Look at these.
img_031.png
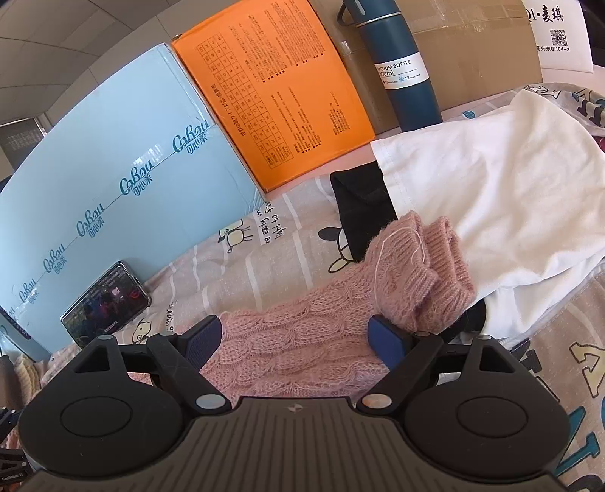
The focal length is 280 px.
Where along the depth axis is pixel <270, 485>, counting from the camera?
I'd estimate 0.034 meters.
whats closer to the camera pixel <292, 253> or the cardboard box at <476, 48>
I'd say pixel <292, 253>.
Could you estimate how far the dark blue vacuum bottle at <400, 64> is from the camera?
Its depth is about 0.273 meters.
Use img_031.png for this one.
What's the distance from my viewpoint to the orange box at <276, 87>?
It's roughly 0.347 meters from the lens.
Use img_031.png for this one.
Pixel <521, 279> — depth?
It's about 0.106 meters away.
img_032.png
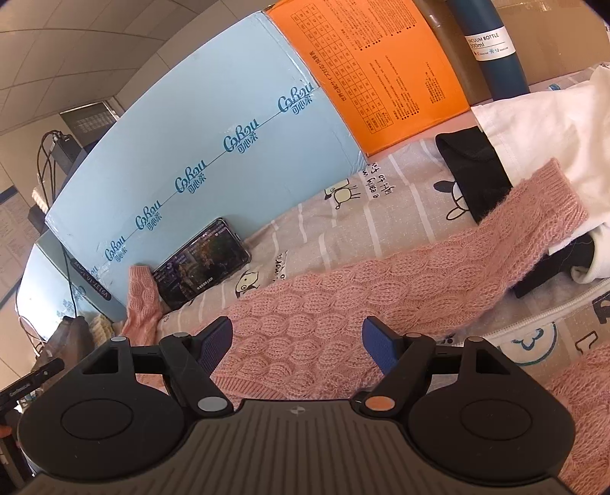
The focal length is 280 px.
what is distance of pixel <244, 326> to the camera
Approximately 0.242 meters.
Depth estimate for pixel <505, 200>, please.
That's 0.147 meters.
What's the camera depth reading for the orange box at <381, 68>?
0.332 meters or so.
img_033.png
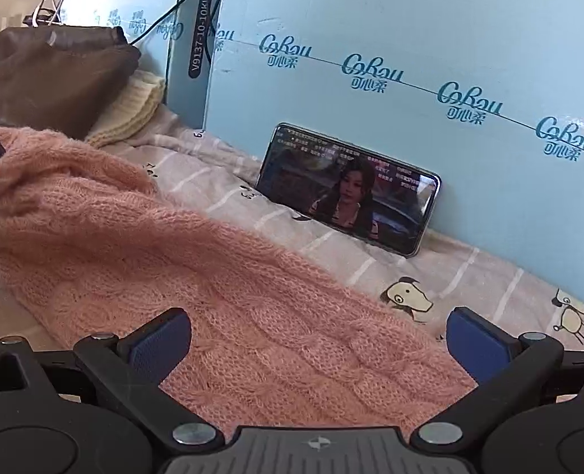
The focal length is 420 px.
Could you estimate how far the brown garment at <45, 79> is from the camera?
Somewhere near 0.389 meters.
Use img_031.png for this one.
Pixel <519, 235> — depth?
0.129 meters.
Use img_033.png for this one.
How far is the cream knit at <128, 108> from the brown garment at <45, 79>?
About 0.108 meters.
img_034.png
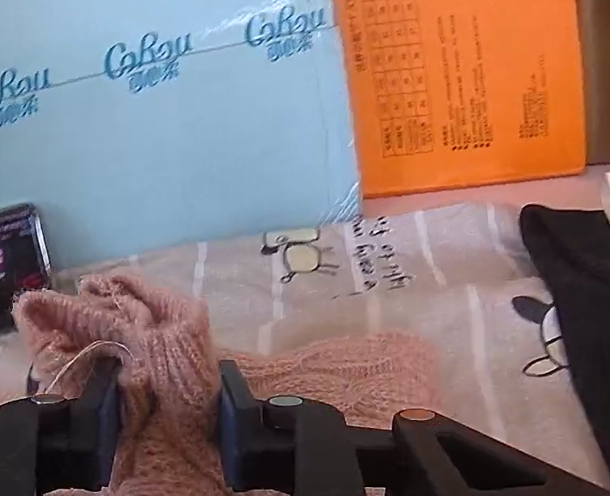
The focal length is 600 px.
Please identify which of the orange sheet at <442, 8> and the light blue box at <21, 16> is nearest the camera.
Going with the light blue box.
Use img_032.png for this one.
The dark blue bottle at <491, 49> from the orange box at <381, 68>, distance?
They're about 0.166 meters apart.
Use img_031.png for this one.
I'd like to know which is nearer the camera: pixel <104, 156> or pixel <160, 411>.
That would be pixel <160, 411>.
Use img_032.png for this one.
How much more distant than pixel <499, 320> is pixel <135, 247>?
0.266 meters more distance.
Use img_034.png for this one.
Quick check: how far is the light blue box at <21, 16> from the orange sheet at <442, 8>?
Close to 0.288 meters.
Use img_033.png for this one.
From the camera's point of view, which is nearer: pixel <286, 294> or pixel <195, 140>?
Pixel <286, 294> is nearer.
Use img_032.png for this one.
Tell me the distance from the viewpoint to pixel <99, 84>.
Roughly 2.505 meters.
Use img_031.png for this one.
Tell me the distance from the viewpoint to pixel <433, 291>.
Roughly 0.102 meters.
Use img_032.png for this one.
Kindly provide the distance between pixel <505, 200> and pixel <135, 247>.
~0.452 meters
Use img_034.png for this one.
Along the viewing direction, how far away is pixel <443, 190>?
Its depth is about 0.465 meters.
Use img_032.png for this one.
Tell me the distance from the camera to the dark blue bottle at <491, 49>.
Roughly 0.222 meters.
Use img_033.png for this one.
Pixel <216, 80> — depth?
0.407 meters or so.
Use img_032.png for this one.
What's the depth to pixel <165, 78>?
Somewhere near 0.285 meters.
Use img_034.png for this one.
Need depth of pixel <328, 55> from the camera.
Somewhere near 0.371 meters.
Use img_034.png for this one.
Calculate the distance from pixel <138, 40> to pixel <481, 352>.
The distance is about 0.251 meters.
